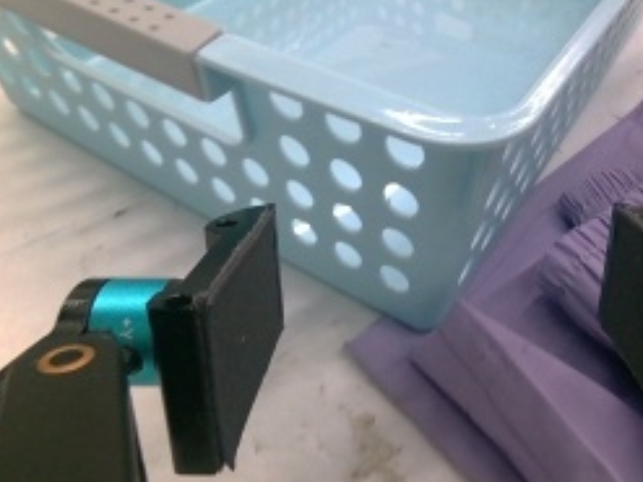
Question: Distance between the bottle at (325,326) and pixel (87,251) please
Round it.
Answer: I don't see any bottle in this image.

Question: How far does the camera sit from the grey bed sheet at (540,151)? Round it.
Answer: I don't see the grey bed sheet anywhere in the frame.

Question: distance from camera to pixel (238,24)? Round it.
Answer: about 29cm

Question: Find the basket. Give the pixel, then the depth in centimetres.
Answer: (363,45), 28cm

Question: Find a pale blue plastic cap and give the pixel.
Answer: No pale blue plastic cap in view, so I can't say.

